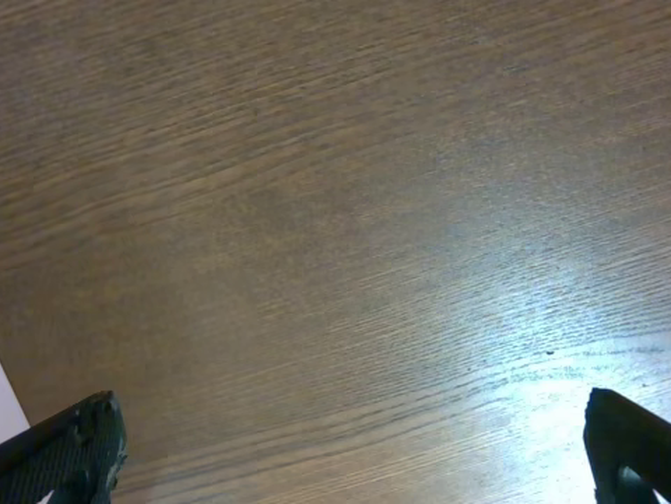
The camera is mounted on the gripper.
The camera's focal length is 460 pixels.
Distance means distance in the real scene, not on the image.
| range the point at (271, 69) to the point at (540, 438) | 27cm |
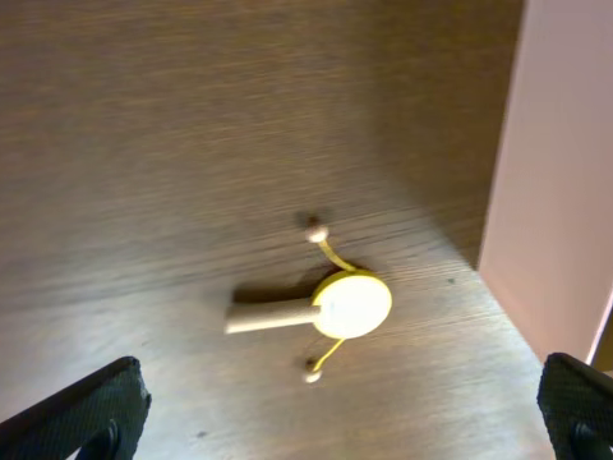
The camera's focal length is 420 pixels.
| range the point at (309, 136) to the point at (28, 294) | 19cm |
